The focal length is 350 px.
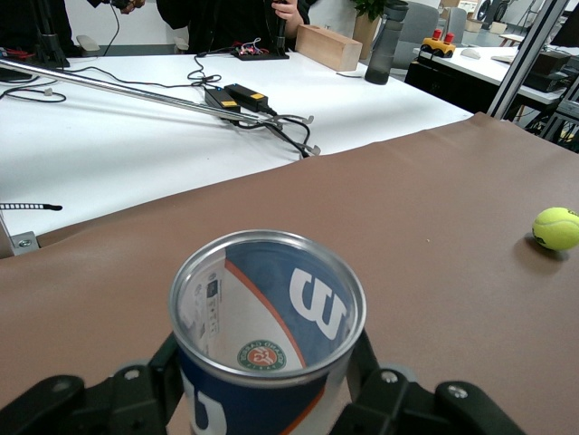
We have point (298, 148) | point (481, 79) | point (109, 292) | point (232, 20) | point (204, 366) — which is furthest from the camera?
point (481, 79)

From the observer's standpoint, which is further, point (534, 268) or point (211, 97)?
point (211, 97)

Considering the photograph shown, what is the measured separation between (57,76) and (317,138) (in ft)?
1.676

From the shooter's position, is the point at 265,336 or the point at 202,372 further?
the point at 265,336

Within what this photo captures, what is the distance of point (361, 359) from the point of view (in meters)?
0.128

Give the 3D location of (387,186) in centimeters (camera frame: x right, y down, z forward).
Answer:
(17.1, -6.3, 62.7)

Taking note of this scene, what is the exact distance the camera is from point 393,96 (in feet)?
3.533

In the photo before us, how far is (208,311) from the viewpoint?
6.56 inches

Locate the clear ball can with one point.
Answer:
[267, 337]

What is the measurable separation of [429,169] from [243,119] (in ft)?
1.275

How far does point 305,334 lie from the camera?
17.7cm

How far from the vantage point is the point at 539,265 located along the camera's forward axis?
0.522m

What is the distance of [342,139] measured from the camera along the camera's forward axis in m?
0.767

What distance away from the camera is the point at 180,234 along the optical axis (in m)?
0.446

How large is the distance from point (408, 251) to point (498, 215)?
236mm

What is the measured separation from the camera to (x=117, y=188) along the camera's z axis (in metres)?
0.508

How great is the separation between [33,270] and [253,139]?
44.5 centimetres

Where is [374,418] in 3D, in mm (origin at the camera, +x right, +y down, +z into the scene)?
(21, 49, 88)
